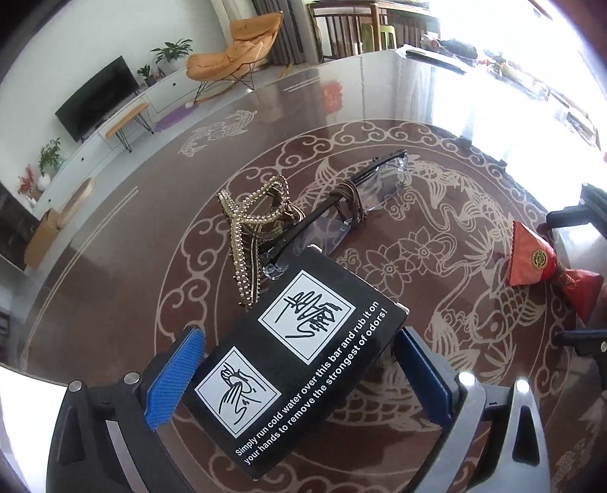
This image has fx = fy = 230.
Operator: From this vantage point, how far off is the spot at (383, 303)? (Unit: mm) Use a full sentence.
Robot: From where the picture was taken, the spot at (383, 303) is about 108 mm away.
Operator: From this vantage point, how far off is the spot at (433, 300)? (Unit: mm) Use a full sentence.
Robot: From where the picture was taken, the spot at (433, 300) is about 136 mm away.
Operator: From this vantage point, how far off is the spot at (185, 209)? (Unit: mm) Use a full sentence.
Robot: From where the picture was taken, the spot at (185, 209) is about 221 mm away.
